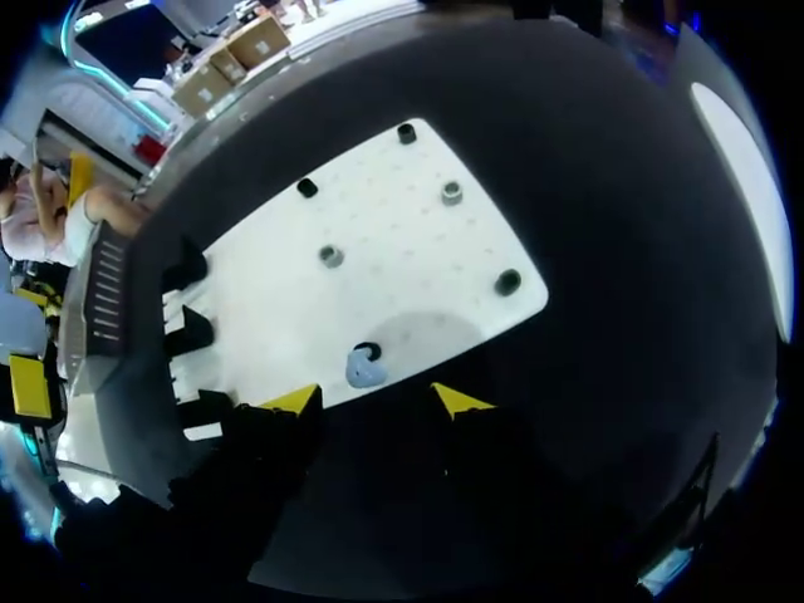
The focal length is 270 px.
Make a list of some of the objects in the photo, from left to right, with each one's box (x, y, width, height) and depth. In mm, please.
black plastic block: [162, 237, 47, 56], 173 mm
black plastic block: [165, 307, 50, 51], 154 mm
black plastic block: [177, 389, 57, 39], 137 mm
black cylinder: [296, 178, 23, 20], 169 mm
gray cylinder: [319, 245, 25, 24], 153 mm
light blue object: [347, 348, 41, 40], 106 mm
black cylinder: [397, 123, 20, 21], 154 mm
black cylinder: [495, 269, 26, 27], 120 mm

